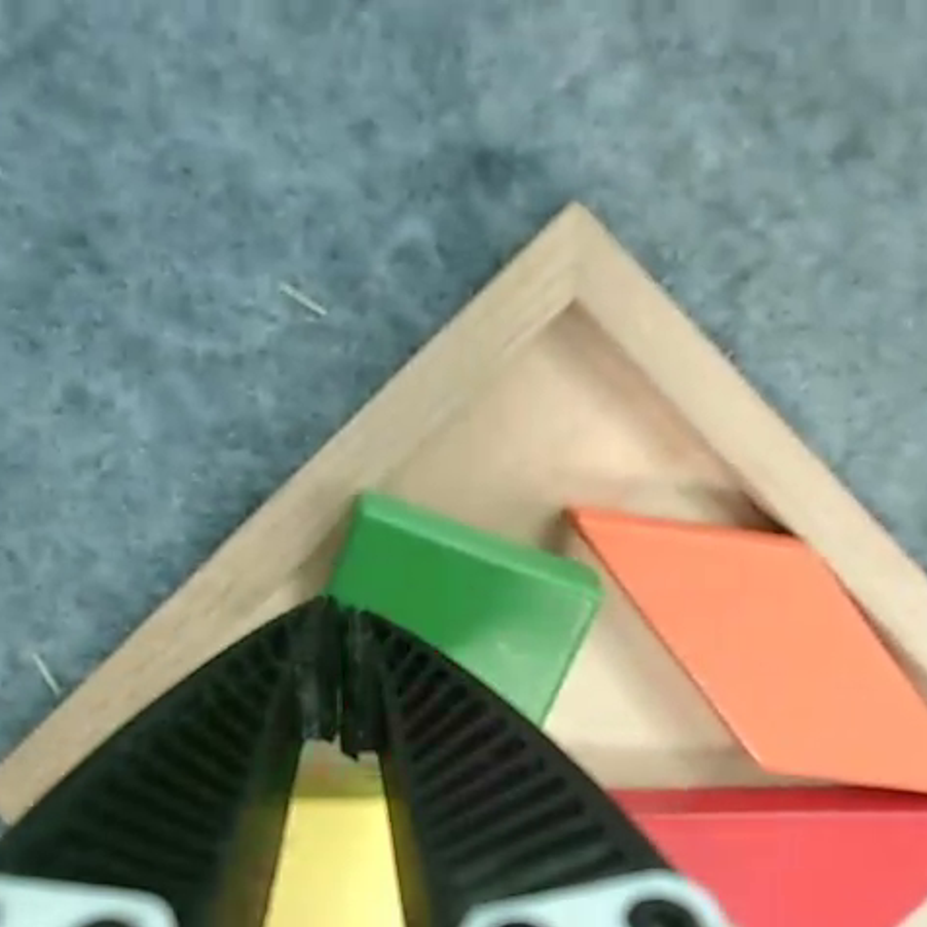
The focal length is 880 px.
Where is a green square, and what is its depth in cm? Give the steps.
Location: (507, 608)
Endpoints: (346, 541), (575, 650)
Span in the image = √((575 - 346)² + (650 - 541)²) = 254 px
Actual span ≈ 3.5 cm
Depth = focal length × actual span / span in the image = 880 × 3.5 / 254 = 12.1 cm
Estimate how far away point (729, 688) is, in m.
0.13
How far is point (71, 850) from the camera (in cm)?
8.0
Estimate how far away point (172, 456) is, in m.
0.13
